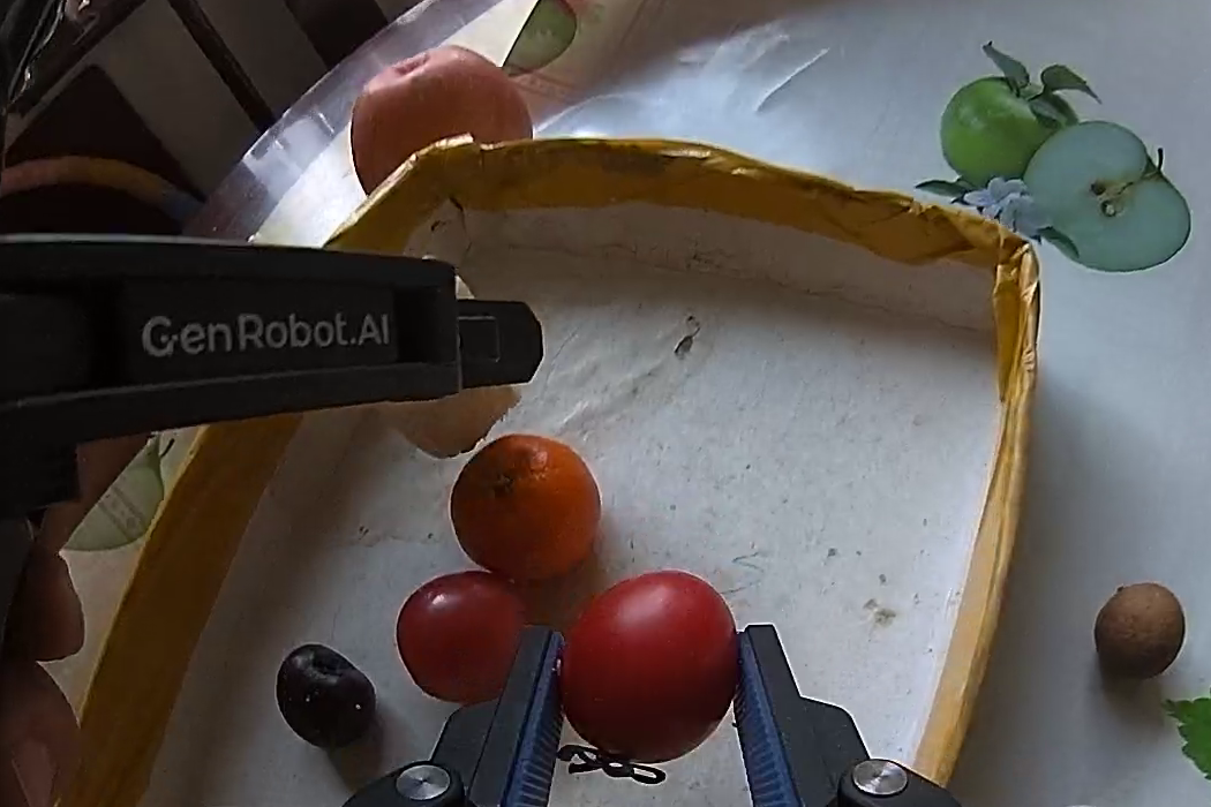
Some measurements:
Query: In an upside-down mirrored copy of this picture, flipped only top to bottom, which half holds the small brown round longan-like fruit at (x=1141, y=619): right or left?
Result: Right
Query: Loading items starting from the right side of the image, is the red tomato at (x=654, y=656) loaded after or before the small brown round longan-like fruit at (x=1141, y=619)?
Result: After
